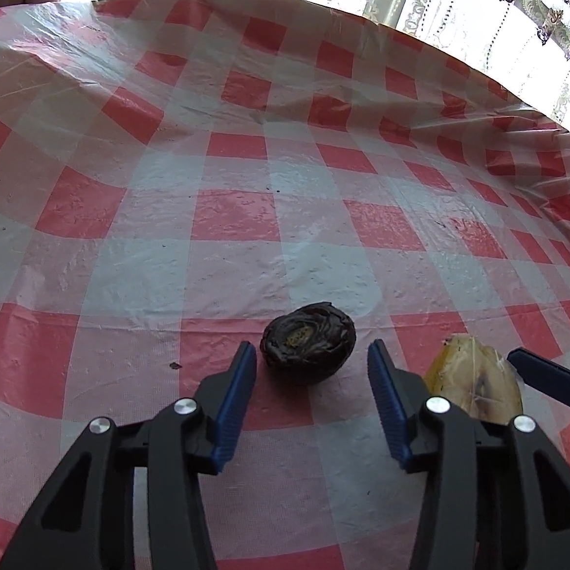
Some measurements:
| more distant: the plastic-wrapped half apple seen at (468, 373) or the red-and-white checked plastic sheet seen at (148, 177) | the red-and-white checked plastic sheet |
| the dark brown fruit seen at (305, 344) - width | 3.9 cm |
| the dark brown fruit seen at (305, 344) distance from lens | 11.6 cm |
